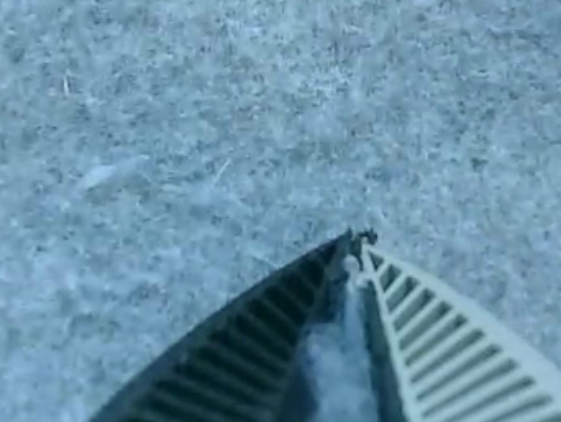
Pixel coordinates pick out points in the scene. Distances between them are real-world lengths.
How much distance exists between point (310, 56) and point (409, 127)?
2.4cm

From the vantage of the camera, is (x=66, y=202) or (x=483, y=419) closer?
(x=483, y=419)

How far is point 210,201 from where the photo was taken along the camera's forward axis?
145 millimetres

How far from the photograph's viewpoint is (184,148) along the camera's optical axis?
5.79 inches

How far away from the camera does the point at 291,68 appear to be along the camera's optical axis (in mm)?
141

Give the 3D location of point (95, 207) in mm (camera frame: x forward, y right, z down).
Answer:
(152, -36, -1)

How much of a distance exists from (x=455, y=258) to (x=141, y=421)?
0.209 ft

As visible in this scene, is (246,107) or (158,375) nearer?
(158,375)

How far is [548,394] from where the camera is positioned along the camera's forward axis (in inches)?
3.44

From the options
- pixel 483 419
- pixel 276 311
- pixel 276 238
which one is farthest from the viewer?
pixel 276 238

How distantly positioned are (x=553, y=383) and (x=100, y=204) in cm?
9.5

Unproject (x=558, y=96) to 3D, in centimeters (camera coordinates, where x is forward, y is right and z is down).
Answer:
(12.7, 5.0, -2.0)

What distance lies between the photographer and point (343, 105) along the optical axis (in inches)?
5.44

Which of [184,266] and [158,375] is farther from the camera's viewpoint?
[184,266]

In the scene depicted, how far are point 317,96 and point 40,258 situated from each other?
63mm

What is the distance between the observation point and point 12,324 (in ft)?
0.513

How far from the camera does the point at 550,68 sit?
12.7 centimetres

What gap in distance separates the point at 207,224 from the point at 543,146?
0.212 ft

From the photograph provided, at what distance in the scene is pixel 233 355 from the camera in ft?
0.341

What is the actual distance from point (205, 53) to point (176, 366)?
6.8 cm

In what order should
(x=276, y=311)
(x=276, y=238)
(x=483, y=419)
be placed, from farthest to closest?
(x=276, y=238) > (x=276, y=311) > (x=483, y=419)

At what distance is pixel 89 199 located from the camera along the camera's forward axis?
0.152 m

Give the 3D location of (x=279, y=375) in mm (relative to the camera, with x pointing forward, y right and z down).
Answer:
(101, 0, 21)
